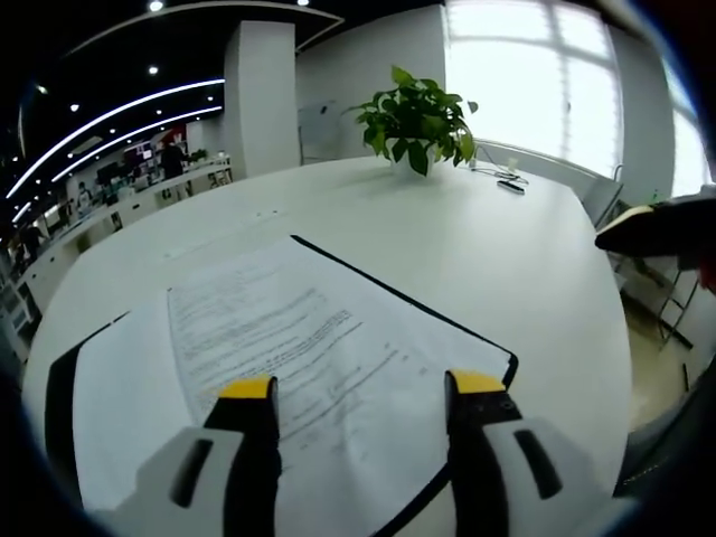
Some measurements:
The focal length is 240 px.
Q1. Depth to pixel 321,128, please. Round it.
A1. Close to 2.8 meters.

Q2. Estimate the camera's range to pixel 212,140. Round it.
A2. 4.7 meters, roughly.

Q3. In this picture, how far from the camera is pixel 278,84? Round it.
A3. It's about 2.0 meters away.

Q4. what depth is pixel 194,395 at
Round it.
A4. Around 0.1 meters.

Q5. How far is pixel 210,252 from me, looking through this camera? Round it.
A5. Looks like 0.3 meters.

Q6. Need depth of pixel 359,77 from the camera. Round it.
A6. Approximately 2.2 meters.

